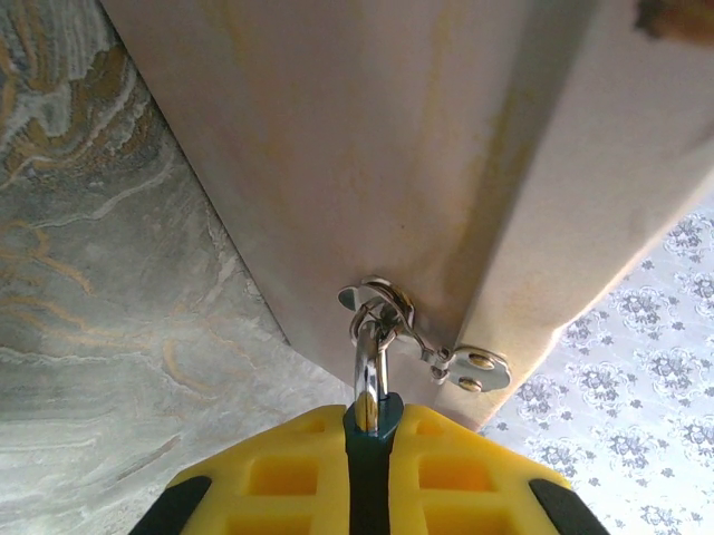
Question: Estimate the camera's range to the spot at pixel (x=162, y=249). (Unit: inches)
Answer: roughly 4.2 inches

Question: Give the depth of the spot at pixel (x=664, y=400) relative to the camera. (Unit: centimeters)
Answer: roughly 56.0 centimeters

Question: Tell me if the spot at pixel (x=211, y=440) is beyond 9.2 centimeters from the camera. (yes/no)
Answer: yes

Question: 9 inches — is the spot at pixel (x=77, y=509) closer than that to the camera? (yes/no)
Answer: yes

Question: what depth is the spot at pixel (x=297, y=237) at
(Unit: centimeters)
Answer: roughly 10.0 centimeters

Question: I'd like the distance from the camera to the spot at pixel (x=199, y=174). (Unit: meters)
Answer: roughly 0.104 meters

